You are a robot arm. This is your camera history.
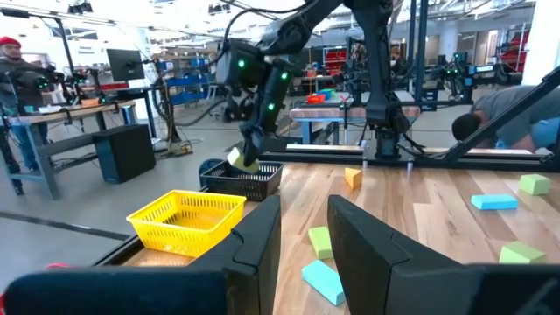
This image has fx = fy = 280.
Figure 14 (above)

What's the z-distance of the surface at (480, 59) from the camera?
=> 11.8 ft.
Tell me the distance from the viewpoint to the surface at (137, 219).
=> 1.4 ft.
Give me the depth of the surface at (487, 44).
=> 11.5 ft.
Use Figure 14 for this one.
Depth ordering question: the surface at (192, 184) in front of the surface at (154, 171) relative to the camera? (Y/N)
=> Y.
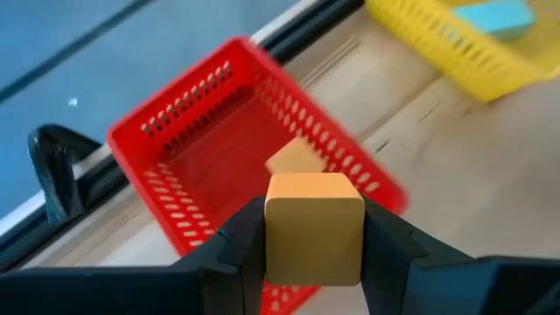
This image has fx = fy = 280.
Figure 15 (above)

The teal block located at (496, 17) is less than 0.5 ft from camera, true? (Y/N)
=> N.
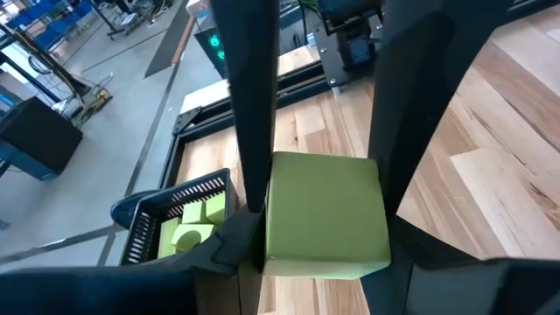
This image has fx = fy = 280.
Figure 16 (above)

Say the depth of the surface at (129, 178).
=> 7.5 ft.
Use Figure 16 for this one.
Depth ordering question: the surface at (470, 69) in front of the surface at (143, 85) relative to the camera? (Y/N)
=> Y.
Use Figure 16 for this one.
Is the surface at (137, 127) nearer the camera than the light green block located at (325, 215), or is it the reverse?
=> The light green block located at (325, 215).
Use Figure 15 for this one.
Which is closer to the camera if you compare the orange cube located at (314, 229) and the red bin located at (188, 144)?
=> The orange cube.
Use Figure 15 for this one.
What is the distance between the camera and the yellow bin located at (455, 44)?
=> 0.6 ft.
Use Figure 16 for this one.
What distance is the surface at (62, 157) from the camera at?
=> 9.6 ft.
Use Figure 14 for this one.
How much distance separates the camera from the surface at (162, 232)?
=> 1.3 ft.
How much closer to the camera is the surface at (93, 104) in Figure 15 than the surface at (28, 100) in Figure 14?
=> 5.3 ft.
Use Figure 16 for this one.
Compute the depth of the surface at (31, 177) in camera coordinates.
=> 10.1 ft.
